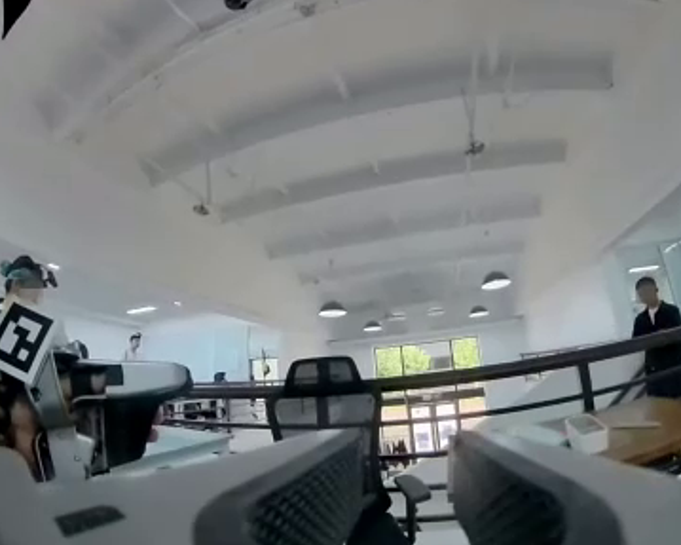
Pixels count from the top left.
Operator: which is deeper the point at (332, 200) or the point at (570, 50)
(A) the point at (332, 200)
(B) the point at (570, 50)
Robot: A
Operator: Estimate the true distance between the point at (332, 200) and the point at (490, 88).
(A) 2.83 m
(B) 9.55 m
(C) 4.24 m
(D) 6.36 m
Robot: A
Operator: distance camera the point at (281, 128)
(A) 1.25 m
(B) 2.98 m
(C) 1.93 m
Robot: B
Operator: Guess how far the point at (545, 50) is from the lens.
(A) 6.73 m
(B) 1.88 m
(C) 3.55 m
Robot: B
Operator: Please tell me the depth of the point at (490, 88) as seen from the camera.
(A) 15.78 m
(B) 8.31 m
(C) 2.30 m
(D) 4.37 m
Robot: C
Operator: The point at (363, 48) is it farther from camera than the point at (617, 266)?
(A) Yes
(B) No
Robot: B
